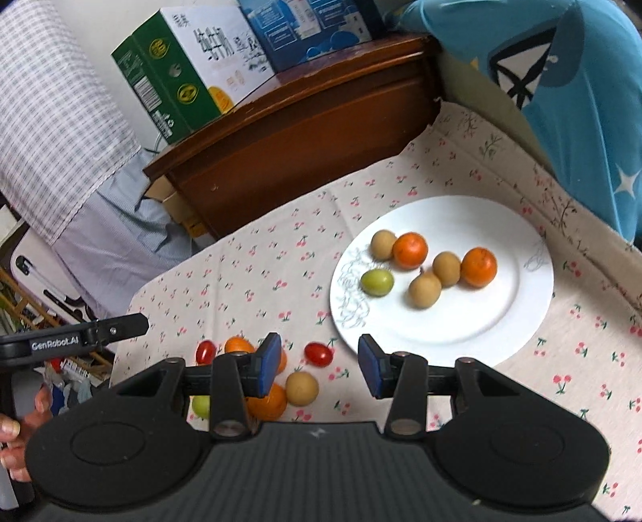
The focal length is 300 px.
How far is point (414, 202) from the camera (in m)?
0.314
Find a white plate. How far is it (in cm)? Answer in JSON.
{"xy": [486, 323], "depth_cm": 20.1}
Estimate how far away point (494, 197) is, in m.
0.266
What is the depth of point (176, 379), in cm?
7.5
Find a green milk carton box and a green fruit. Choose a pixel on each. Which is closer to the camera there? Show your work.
Green milk carton box: at (192, 62), depth: about 30.7 cm
Green fruit: at (377, 281), depth: about 25.1 cm
Depths: 25.1 < 30.7
Closer: green fruit
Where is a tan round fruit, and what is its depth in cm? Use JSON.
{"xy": [446, 265], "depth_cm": 23.0}
